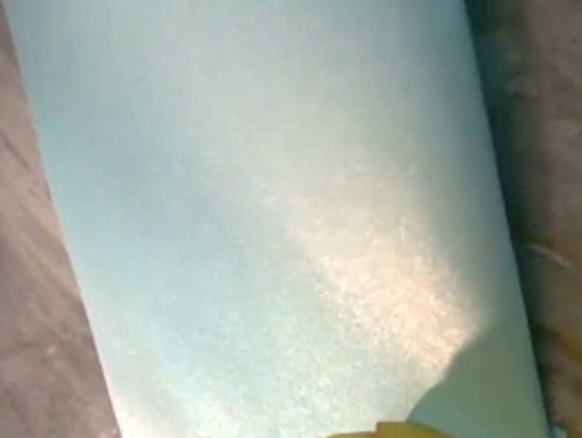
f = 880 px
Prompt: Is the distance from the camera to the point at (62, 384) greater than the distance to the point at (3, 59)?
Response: Yes

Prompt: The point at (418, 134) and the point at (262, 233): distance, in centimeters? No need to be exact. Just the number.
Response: 3

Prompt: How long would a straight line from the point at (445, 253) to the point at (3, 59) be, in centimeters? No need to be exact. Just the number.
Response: 10

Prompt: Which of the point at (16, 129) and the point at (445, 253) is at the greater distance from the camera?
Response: point at (16, 129)

